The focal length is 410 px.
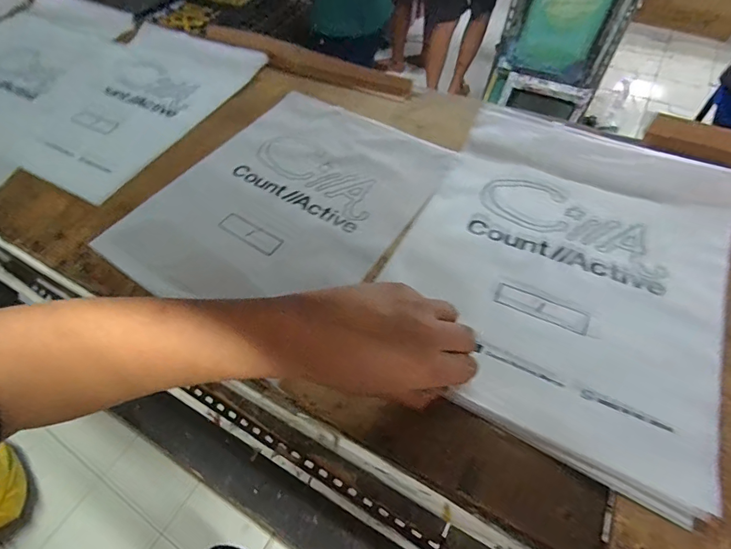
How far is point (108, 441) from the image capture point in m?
1.39

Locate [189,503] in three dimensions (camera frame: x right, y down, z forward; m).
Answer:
(-0.596, 0.770, 1.335)

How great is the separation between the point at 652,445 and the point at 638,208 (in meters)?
0.25

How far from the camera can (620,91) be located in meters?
2.38

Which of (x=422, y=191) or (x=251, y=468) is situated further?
(x=251, y=468)

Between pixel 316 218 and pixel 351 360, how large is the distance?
0.22 meters

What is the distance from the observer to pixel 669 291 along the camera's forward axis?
1.320ft

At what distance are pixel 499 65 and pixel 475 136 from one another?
2076mm

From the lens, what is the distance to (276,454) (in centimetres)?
61.5

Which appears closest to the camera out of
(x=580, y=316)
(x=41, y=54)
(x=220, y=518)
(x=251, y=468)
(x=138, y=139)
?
(x=580, y=316)

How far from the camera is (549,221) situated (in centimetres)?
45.4

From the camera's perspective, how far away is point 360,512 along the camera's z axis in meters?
0.59

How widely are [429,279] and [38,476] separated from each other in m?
1.65

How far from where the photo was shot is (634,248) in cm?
43.6

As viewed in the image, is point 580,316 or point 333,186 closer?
point 580,316

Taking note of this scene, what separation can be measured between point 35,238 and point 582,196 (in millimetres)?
600

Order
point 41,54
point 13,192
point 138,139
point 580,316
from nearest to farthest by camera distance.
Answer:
point 580,316 → point 13,192 → point 138,139 → point 41,54

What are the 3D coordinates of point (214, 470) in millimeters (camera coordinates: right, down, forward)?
(-362, 466, 951)

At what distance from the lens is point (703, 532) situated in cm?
28.9

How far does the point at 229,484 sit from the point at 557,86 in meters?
2.24

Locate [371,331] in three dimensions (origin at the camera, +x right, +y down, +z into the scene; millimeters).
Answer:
(2, 38, 277)

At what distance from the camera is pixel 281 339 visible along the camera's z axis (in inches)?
10.56

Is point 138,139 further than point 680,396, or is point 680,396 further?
point 138,139
